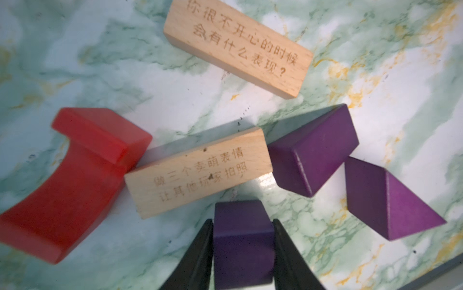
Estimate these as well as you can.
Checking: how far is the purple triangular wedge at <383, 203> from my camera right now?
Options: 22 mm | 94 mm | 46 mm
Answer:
94 mm
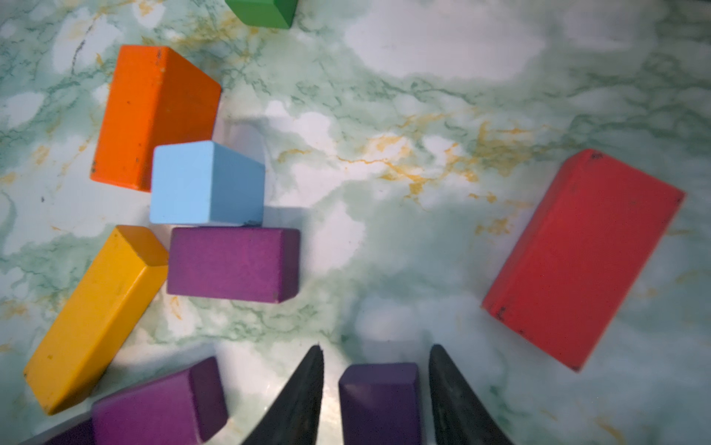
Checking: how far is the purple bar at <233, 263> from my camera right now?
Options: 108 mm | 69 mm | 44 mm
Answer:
108 mm
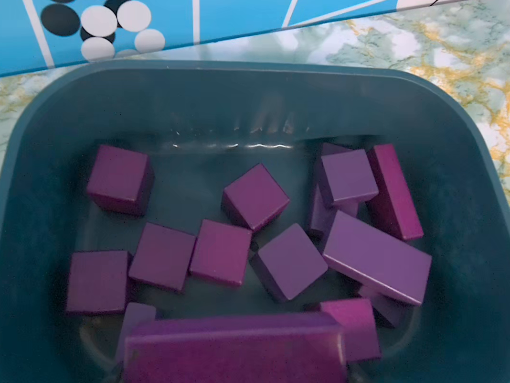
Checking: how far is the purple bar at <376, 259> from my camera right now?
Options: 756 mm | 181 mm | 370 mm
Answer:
181 mm
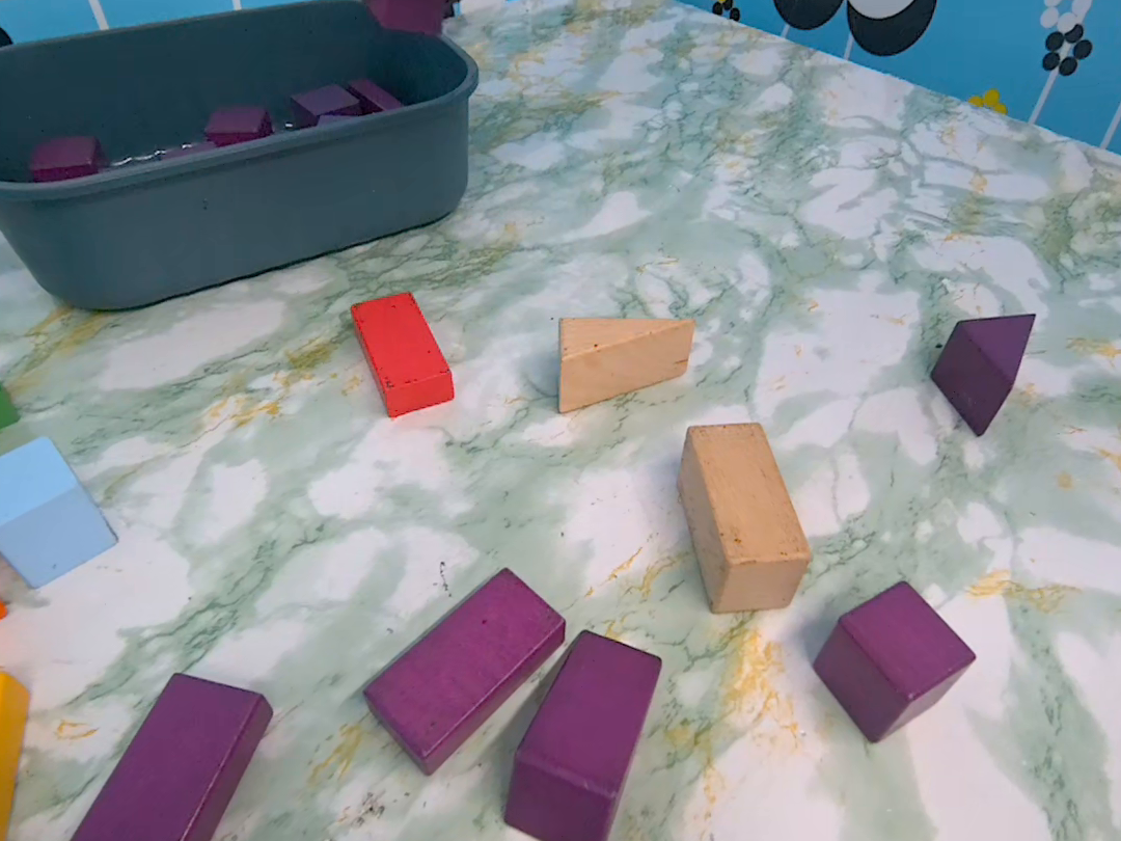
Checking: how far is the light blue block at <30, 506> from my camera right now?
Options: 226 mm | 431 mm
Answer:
226 mm
